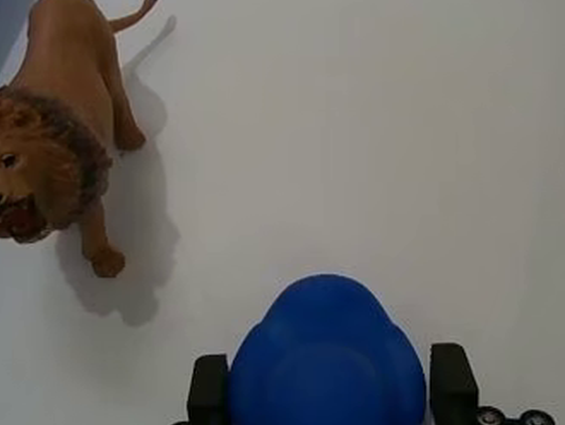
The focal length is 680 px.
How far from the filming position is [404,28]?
0.231 m

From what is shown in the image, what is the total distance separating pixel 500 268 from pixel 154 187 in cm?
10.4

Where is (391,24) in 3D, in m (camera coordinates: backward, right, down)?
(-0.232, 0.038, -0.065)

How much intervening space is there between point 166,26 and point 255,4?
0.032m

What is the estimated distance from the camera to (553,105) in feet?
0.693

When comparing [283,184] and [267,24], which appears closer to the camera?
[283,184]

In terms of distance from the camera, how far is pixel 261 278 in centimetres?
18.9

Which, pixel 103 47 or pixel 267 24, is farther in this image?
pixel 267 24

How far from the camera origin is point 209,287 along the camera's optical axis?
189 millimetres

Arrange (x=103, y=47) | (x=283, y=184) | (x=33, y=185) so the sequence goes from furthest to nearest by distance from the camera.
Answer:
1. (x=283, y=184)
2. (x=103, y=47)
3. (x=33, y=185)

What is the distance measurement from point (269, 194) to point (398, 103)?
5.2 cm

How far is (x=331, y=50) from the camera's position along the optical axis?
0.747 feet

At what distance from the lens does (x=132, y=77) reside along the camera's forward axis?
0.226 meters

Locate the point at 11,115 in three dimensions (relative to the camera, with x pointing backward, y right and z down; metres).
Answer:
(-0.135, -0.054, -0.019)

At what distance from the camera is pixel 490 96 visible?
8.44 inches

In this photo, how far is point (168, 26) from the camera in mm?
237

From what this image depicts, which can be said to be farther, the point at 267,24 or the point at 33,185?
the point at 267,24

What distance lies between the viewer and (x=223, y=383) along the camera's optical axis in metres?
0.158

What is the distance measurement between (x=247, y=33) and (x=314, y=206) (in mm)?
72

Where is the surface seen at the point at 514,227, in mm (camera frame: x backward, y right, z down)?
(-192, 67, 4)

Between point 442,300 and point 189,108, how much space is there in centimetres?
10.0

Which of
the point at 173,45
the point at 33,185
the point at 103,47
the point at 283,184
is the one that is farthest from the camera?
the point at 173,45
